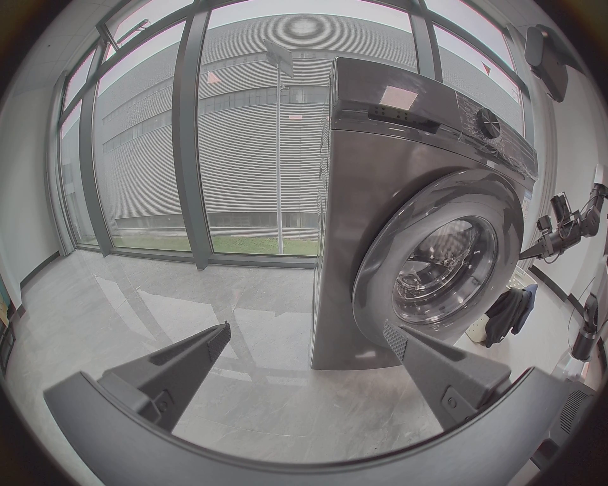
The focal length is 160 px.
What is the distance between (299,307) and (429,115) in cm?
87.0

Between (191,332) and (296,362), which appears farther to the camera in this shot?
(191,332)

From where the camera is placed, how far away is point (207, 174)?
3.089 ft

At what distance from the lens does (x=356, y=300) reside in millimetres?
297

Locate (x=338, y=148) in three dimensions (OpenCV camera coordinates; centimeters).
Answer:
(5.0, -13.6, 21.5)

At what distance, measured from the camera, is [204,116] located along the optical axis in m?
0.775

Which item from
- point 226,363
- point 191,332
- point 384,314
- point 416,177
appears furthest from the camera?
point 191,332

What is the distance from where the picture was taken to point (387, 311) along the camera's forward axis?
1.076 ft

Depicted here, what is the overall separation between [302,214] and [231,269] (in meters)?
0.628

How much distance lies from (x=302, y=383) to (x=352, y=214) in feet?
1.955

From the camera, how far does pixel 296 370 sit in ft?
1.712

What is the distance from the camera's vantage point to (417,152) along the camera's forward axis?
20.3 cm

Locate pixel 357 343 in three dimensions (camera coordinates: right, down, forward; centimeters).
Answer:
(15.5, 28.7, 41.5)

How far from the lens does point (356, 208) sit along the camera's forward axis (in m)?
0.254

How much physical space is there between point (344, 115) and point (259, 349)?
77.9 centimetres

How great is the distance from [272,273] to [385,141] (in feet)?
3.301

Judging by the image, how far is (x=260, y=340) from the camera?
2.091ft

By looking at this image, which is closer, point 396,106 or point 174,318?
point 396,106

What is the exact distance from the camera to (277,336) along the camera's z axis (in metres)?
0.663

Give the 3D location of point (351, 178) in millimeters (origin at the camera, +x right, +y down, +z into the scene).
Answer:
(71, -97, 234)

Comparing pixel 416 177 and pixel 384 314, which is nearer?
pixel 416 177

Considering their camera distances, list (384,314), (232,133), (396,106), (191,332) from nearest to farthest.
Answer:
(396,106)
(384,314)
(191,332)
(232,133)

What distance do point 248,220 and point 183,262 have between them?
680 millimetres
